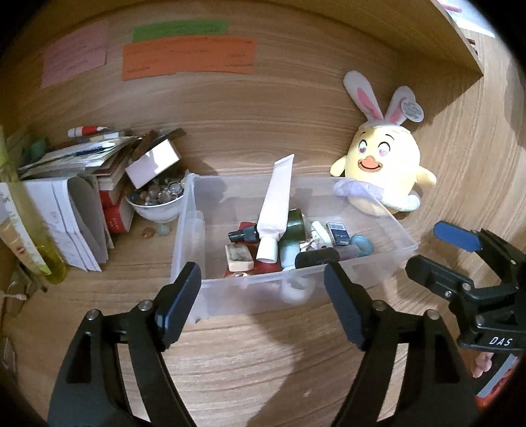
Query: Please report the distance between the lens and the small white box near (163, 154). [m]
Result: The depth is 0.231 metres.
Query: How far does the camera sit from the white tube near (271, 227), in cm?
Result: I'd say 21.9 centimetres.
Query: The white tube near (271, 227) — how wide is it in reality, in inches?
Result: I'd say 1.2 inches.
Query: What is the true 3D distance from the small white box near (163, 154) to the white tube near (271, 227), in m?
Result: Estimated: 0.165 metres.
